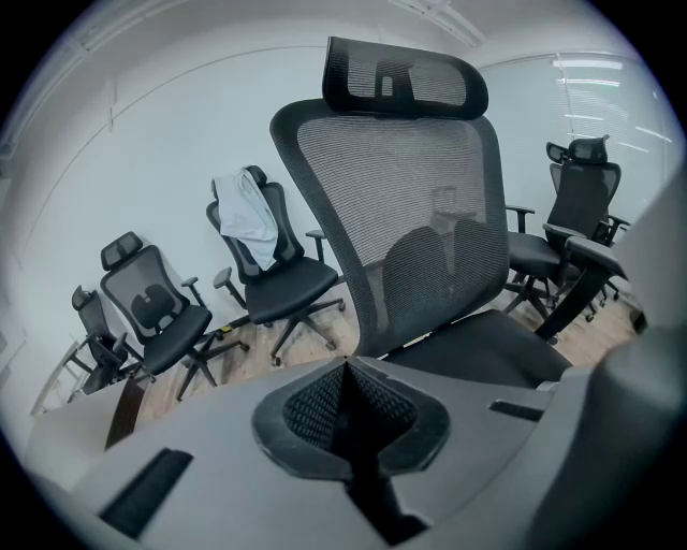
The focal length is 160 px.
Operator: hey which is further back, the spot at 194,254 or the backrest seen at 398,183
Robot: The spot at 194,254.
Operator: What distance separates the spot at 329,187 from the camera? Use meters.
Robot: 0.229 meters.
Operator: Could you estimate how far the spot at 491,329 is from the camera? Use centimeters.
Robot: 36.0 centimeters.
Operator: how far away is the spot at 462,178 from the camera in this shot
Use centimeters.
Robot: 25.7 centimeters.
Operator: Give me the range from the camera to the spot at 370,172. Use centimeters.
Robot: 23.7 centimeters.
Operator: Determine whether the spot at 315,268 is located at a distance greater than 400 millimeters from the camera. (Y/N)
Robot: Y.
